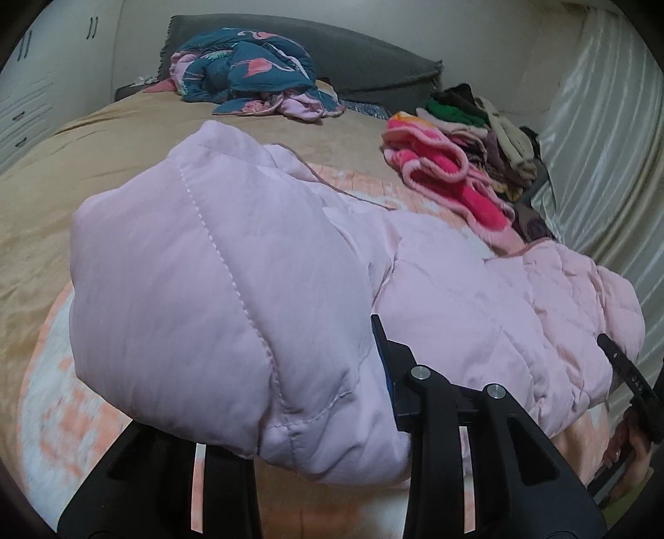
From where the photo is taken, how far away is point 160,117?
0.689 meters

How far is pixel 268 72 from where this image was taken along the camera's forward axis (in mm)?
814

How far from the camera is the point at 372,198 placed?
21.40 inches

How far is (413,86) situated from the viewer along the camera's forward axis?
154.2 centimetres

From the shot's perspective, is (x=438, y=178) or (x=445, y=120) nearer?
(x=438, y=178)

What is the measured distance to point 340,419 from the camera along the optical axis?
0.199 feet

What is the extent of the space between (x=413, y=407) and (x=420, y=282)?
0.307 feet

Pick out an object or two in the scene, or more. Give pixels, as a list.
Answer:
- tan sheet (37, 216)
- pink jacket (233, 265)

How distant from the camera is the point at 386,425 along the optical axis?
0.198ft

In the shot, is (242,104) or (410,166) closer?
(410,166)

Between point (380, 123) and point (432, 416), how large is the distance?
162.2cm

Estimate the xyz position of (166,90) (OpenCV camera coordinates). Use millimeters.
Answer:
(-1024, -1076, 1058)

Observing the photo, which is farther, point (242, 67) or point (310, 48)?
point (310, 48)

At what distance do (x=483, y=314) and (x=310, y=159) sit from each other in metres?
0.590

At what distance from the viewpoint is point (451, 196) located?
679 mm

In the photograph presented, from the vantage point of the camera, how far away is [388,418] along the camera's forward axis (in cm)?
6.1

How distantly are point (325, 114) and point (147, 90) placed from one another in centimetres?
124.1

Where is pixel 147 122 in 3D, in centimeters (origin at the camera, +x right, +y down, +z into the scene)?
(-66.8, -51.5, 63.8)
